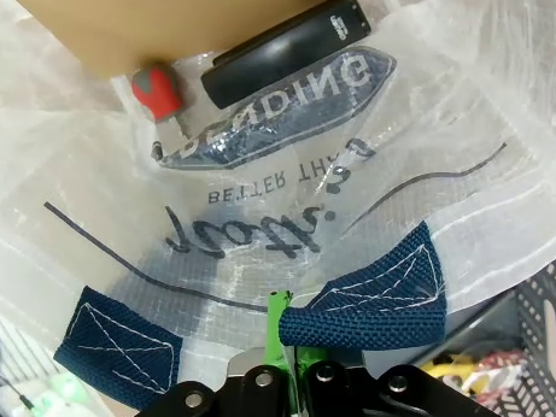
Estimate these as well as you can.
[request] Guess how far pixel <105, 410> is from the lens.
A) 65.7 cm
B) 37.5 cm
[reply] A)
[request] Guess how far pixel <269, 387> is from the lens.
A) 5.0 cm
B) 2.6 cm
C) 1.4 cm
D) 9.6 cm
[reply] D)
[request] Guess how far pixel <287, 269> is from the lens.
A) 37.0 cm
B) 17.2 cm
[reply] B)
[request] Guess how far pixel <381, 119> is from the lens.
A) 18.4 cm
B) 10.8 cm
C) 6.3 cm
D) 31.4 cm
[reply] A)
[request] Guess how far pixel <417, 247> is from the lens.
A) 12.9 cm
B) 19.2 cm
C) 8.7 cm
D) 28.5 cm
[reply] A)
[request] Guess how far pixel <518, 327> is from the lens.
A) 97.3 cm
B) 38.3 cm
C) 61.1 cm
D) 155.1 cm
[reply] B)
